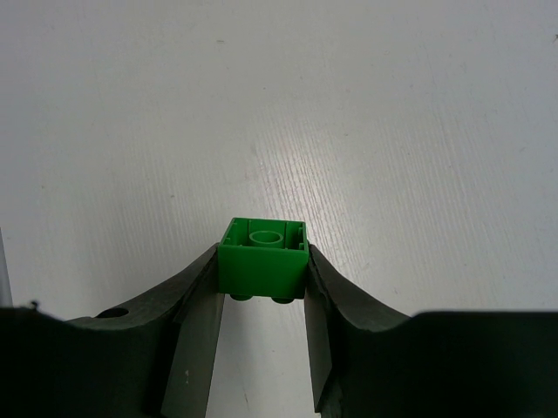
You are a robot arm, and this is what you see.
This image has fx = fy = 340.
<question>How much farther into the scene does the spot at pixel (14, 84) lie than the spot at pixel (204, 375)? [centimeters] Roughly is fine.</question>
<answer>18 cm</answer>
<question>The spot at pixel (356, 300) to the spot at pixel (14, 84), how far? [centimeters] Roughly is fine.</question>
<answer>33 cm</answer>
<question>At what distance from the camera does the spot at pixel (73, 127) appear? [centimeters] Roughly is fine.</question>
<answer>28 cm</answer>
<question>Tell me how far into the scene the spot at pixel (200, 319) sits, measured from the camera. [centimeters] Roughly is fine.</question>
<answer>10 cm</answer>
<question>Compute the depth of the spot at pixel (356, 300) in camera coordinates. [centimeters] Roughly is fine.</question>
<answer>9 cm</answer>
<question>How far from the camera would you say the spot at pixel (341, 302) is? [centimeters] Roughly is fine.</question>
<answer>8 cm</answer>
